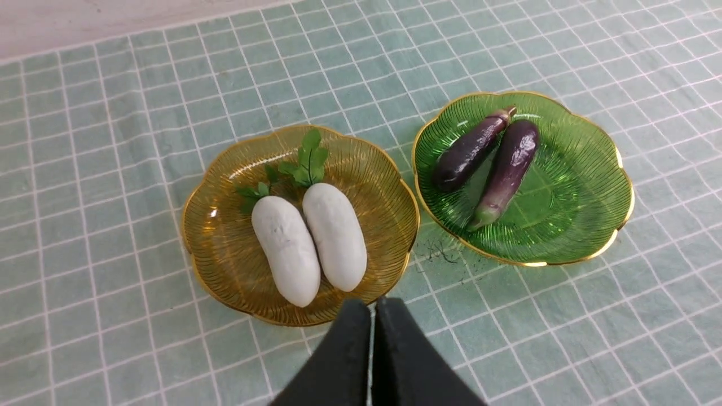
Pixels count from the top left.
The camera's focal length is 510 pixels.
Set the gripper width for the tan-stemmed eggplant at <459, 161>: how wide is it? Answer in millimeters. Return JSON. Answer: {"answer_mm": 38}
